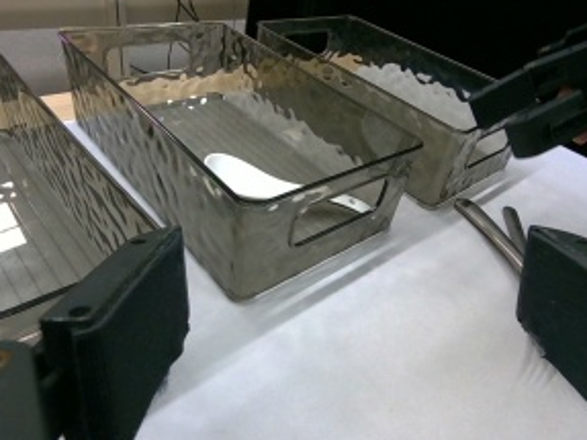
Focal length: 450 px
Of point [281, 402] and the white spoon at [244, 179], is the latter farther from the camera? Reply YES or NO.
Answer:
YES
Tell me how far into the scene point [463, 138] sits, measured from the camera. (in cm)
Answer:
Around 33.5 centimetres.
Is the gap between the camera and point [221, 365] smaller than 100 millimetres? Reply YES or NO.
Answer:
NO
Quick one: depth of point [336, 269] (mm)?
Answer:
Its depth is about 306 millimetres.
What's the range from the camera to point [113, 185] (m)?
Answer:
0.220 metres, roughly.
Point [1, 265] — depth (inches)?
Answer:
Depth: 10.4 inches.
